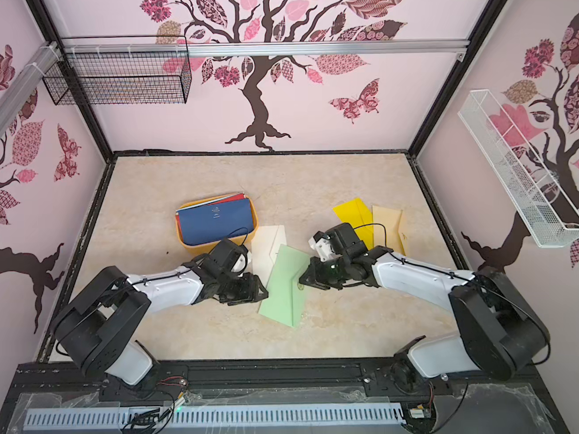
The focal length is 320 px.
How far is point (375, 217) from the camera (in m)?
1.046
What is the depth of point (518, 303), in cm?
45.8
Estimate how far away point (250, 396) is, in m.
0.736
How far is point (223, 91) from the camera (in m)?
1.095
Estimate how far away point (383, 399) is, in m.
0.727
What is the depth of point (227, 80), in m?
1.071
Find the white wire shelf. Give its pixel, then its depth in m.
(512, 166), 0.823 m
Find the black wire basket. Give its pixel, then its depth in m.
(69, 81), 1.000 m
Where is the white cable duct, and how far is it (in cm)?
(155, 420), 68.9 cm
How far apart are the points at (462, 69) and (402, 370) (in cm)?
86.4
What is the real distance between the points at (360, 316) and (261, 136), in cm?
70.3
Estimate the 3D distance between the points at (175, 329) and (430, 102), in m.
1.090
